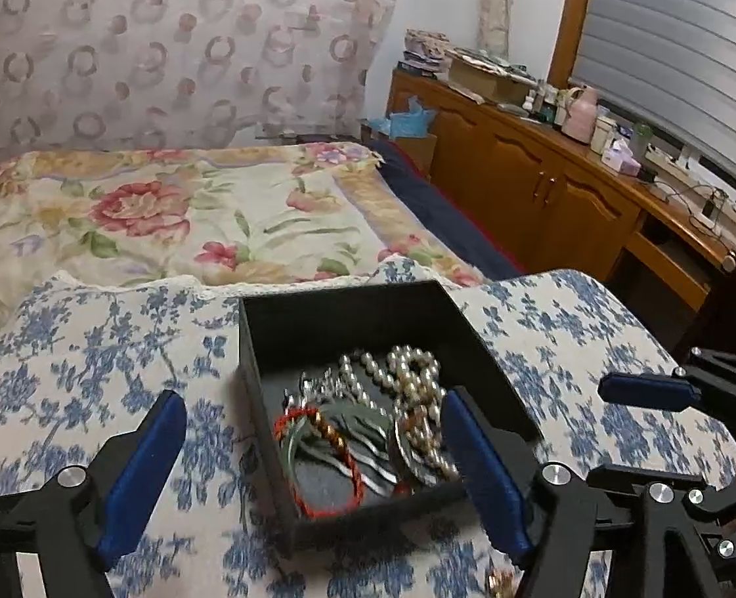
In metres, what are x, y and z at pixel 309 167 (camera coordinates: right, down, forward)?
(-0.175, -0.408, 1.194)

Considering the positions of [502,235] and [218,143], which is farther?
[218,143]

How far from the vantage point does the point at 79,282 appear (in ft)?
1.99

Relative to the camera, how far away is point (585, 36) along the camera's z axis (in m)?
1.44

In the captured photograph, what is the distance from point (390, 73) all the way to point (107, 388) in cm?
226.9

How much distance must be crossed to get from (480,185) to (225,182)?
110.7 centimetres

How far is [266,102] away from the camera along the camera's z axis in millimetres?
1809

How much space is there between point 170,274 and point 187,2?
4.813 feet

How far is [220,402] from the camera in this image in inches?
8.75

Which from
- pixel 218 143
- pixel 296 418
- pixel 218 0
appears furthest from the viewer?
pixel 218 143

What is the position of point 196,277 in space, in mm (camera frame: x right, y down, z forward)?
(-315, -38, 699)

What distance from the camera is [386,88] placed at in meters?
2.07

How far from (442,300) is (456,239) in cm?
81.8

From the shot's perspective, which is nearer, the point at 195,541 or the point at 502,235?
the point at 195,541

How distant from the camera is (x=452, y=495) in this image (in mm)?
181

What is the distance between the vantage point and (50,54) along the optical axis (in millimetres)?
1095

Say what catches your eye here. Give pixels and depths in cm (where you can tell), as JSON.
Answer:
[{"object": "red cord bracelet", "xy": [344, 465]}, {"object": "black open box", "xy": [466, 356], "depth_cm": 24.0}, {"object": "floral cover", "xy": [184, 215], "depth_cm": 87.1}, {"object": "wooden cabinet", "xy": [552, 193], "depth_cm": 137.0}, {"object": "pearl necklace", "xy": [413, 373]}]

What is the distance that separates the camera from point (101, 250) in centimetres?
70.0
